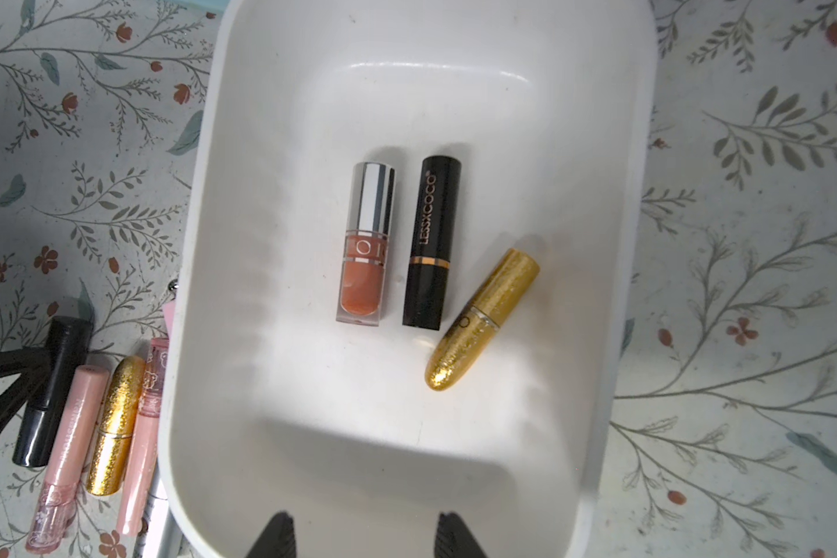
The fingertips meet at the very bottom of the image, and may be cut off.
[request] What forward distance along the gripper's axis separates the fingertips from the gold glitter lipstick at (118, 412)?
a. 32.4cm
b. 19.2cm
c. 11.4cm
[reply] c. 11.4cm
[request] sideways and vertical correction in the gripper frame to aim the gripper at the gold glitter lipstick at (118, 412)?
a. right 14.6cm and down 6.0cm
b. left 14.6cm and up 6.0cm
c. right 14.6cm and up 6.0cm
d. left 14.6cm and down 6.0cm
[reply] d. left 14.6cm and down 6.0cm
